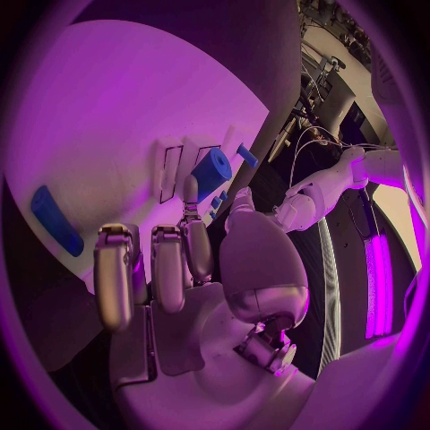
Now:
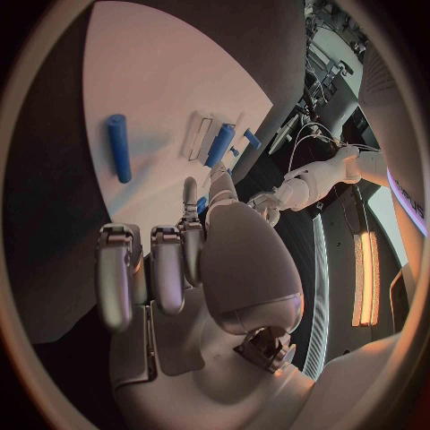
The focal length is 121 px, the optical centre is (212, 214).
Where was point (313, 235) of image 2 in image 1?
[320, 238]
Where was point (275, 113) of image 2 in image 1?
[272, 121]
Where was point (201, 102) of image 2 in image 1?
[162, 126]
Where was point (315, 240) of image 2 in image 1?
[322, 244]
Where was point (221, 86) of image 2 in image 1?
[191, 96]
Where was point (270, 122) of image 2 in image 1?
[266, 132]
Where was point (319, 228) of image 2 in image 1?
[325, 231]
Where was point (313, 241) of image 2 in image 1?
[319, 245]
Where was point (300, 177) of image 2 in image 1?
[304, 193]
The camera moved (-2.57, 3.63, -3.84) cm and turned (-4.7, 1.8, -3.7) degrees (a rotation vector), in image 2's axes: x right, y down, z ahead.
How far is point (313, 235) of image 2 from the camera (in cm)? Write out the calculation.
Same point in image 1: (320, 238)
Lens distortion: too large to triangulate
Depth by eye ~ 230.9 cm
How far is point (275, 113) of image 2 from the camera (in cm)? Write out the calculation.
Same point in image 1: (272, 121)
Lens distortion: too large to triangulate
Depth by eye ~ 32.9 cm
